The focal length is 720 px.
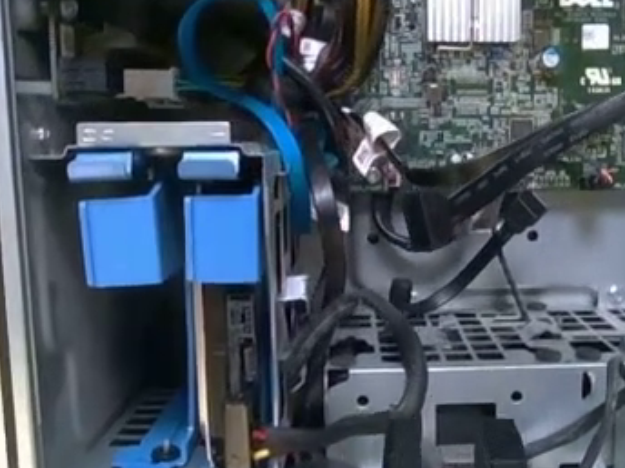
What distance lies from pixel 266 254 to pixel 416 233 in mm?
139

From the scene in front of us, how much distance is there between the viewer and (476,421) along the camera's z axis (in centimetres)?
28.0

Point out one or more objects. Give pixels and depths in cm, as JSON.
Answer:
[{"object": "disk", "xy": [229, 369], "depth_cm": 22.7}, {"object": "perforated cage", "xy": [589, 334], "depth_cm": 31.0}]

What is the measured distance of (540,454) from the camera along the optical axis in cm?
26.7

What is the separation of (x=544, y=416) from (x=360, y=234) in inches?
5.12

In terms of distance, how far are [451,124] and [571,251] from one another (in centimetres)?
9.3

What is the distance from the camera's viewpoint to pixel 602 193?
1.158 feet

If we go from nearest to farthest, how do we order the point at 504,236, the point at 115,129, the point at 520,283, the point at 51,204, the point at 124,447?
the point at 115,129 → the point at 51,204 → the point at 124,447 → the point at 504,236 → the point at 520,283

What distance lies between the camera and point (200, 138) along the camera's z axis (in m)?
0.21

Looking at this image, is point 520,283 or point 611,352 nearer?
point 611,352

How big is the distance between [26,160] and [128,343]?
0.387ft

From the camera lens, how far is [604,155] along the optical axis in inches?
13.33

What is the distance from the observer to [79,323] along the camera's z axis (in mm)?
258

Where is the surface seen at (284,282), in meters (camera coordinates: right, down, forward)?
(-0.009, 0.017, 0.256)

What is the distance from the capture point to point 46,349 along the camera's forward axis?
0.23 meters

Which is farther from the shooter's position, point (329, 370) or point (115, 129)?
point (329, 370)

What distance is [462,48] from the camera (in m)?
0.33

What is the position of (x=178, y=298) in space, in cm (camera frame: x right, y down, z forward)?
(-6.6, 3.2, 37.2)
